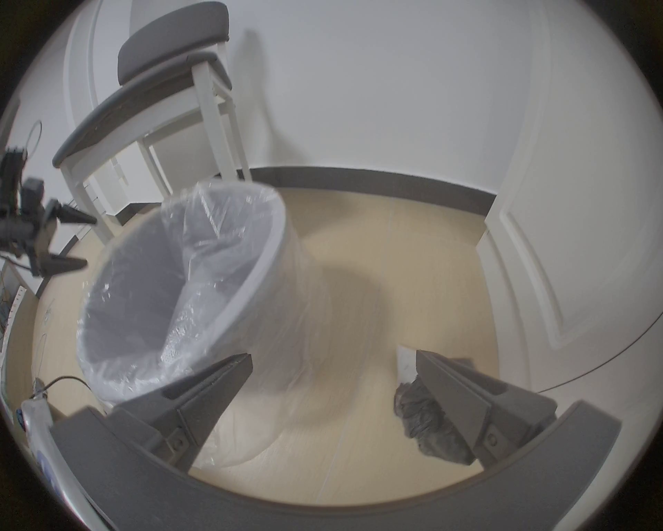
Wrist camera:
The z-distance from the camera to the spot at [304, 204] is 61 cm.
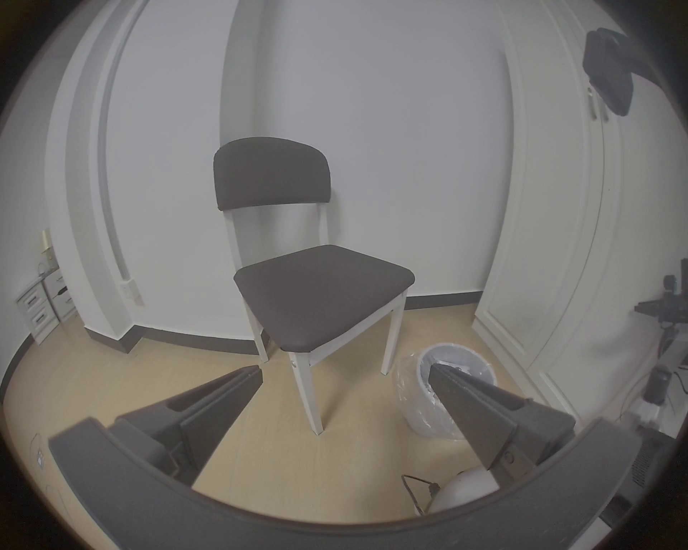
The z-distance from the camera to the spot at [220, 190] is 40 cm.
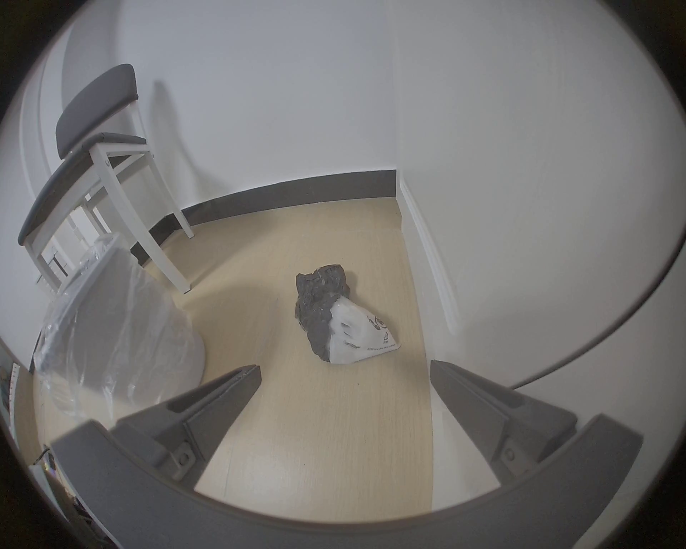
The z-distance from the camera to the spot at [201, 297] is 37 cm.
